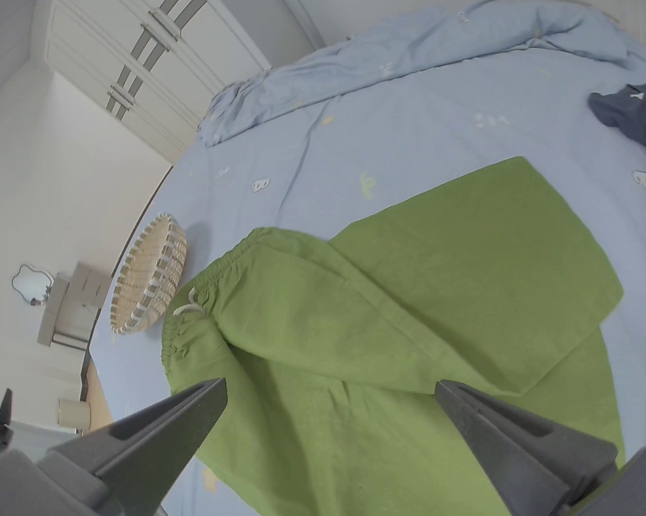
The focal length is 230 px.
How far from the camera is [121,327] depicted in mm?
335

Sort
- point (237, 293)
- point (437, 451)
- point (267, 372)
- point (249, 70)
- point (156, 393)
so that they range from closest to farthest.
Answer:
point (437, 451)
point (267, 372)
point (237, 293)
point (156, 393)
point (249, 70)

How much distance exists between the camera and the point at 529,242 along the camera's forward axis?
16.0cm

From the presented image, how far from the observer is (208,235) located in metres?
0.45

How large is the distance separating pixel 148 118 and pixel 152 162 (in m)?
0.62

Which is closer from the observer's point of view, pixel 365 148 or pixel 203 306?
pixel 203 306

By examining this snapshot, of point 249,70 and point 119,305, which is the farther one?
point 249,70

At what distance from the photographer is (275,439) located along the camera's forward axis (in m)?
0.18

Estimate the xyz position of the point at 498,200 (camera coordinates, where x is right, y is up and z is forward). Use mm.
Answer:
(173, 60, 190)

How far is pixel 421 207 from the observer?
0.23m

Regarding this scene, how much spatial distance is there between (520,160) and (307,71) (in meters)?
0.57

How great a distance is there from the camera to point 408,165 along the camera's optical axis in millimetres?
276

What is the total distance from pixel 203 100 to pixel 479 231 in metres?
1.67

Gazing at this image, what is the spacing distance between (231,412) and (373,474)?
0.14 m

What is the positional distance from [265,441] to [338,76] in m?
0.69

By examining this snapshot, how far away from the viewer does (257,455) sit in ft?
0.53

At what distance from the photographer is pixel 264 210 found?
0.38 metres

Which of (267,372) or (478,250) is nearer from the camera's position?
(478,250)

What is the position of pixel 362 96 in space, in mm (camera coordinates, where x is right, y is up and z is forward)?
(82, 338, 421)

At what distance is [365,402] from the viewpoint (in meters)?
0.17

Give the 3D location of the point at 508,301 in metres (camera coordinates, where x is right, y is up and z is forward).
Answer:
(0.149, -0.033, 0.150)

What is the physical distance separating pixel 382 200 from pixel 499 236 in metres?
0.14

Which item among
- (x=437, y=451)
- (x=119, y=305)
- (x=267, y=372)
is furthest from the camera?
(x=119, y=305)
